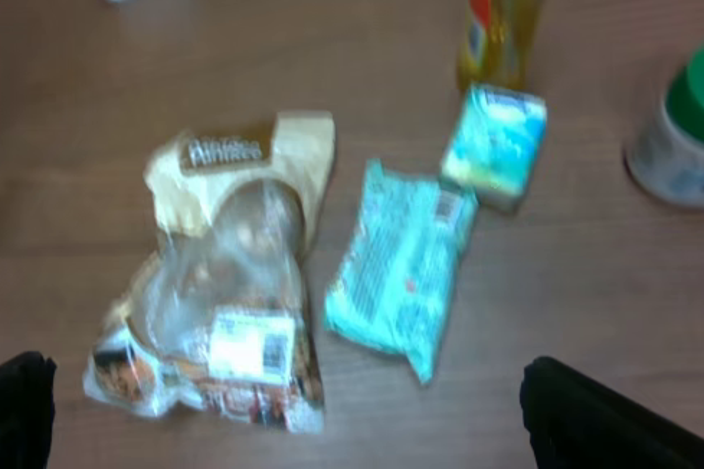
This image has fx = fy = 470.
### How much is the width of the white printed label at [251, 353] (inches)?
2.0 in

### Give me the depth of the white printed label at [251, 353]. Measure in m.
0.279 m

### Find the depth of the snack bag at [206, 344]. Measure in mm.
283 mm

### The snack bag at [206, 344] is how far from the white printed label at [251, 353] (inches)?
1.1 in

